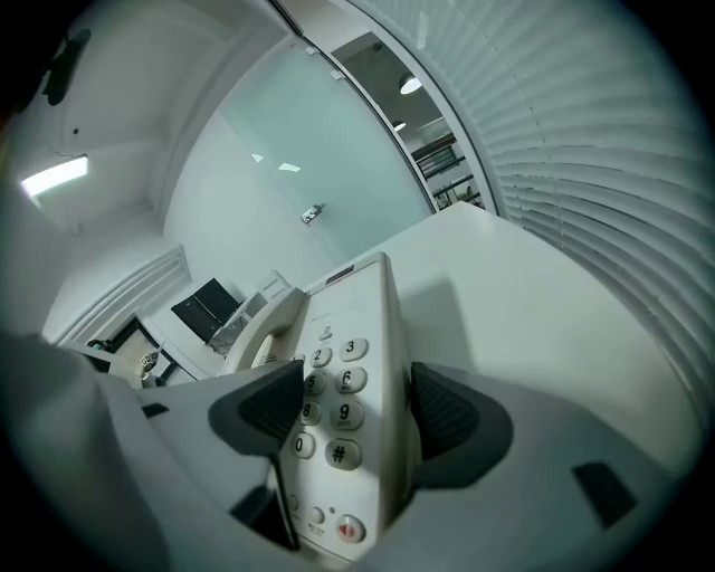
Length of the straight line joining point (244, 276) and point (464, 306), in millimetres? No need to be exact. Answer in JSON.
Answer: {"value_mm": 2097}
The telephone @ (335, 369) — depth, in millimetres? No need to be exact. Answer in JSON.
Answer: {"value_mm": 104}
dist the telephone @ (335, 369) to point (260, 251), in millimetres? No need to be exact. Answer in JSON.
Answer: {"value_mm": 1710}
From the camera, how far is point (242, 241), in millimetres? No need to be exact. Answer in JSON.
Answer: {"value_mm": 1461}
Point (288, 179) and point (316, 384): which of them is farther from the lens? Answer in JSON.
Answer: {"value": "point (288, 179)"}
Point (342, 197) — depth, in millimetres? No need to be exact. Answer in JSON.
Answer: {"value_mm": 1150}
